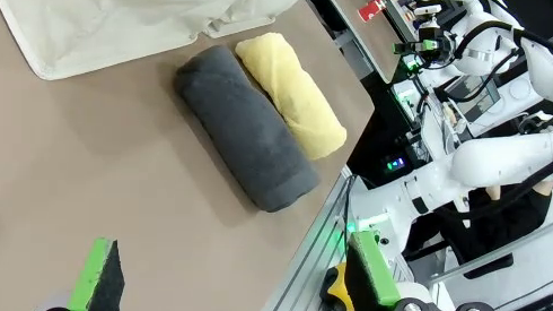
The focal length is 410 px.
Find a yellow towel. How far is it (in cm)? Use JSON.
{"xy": [268, 54], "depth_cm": 62.2}
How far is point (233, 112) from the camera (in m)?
0.467
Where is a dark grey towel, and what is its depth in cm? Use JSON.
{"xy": [255, 143], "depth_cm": 46.7}
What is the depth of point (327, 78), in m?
0.919
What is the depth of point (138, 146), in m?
0.420
